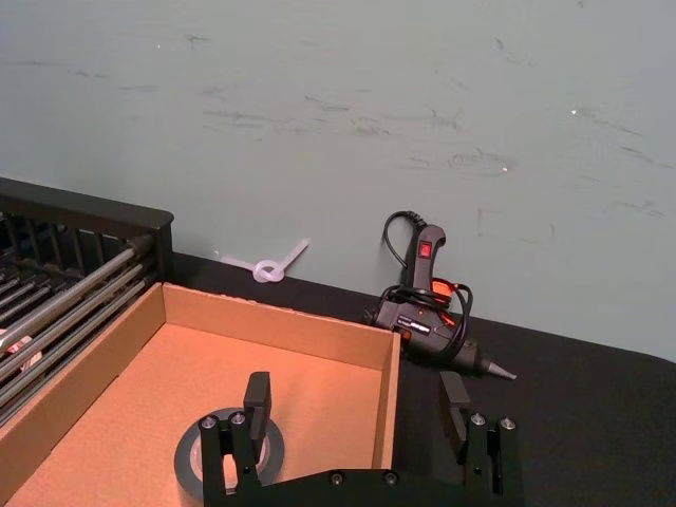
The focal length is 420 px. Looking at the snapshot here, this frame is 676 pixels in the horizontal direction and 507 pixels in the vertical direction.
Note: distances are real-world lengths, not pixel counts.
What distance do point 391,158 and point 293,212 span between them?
0.108 meters

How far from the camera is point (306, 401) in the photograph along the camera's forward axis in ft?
0.988

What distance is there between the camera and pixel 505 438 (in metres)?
0.147

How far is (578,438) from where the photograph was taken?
0.979 ft

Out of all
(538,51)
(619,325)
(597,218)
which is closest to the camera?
(538,51)

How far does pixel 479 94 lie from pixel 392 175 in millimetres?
92

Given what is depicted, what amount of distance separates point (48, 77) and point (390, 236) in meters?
0.362

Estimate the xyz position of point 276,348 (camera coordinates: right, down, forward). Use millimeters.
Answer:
(-54, 74, 346)

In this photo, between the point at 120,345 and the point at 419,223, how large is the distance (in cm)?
25.4

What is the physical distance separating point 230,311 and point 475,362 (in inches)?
8.03

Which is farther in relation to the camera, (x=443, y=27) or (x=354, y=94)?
(x=354, y=94)

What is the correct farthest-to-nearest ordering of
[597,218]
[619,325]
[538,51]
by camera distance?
[619,325]
[597,218]
[538,51]

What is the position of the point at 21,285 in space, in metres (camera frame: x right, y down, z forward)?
(-0.283, 0.023, 0.366)

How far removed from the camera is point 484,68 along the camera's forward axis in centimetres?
30.4

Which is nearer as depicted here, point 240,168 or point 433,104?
point 433,104

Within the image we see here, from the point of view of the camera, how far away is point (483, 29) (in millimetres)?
293

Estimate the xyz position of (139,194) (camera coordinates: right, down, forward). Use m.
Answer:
(-0.211, -0.068, 0.435)

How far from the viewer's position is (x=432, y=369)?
1.132 feet

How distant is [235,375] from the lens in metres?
0.315

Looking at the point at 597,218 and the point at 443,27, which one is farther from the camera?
the point at 597,218

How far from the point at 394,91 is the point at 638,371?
327mm

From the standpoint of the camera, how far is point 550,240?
35.3cm

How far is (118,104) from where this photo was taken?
1.284ft
